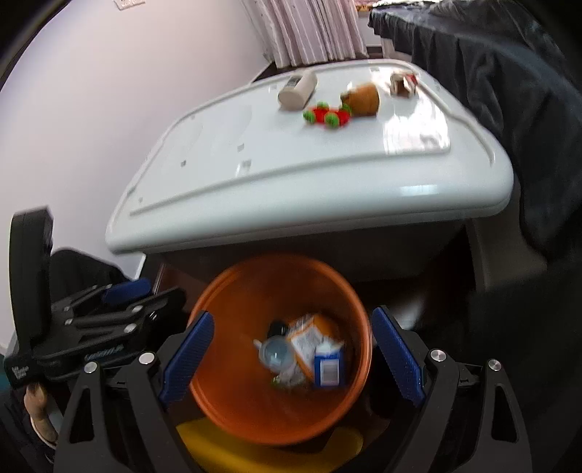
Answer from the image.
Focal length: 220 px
- Report the depth value at the orange bin near 239,411.
- 0.252 meters
- For this image, is the camera closer to the orange-white carton near 309,336 or not, when compared with the white table near 291,170?
- nope
- How much is the distance from the orange bin near 239,411 to the blue carton near 329,368?
- 0.152 meters
- From where the camera sits, does the grey cup near 275,353 lie nearer than the red-green toy near 327,114?
- nope
- Give the depth of the blue carton near 329,368 relative to the camera.
- 0.314 meters
- The small brown-red box near 402,84 is how far from the white table near 291,170?
- 0.237 meters
- How much distance separates the camera from the surface at 365,136?
- 0.231 meters
- How much distance separates the camera from the beige bottle near 298,89?
- 0.285 meters
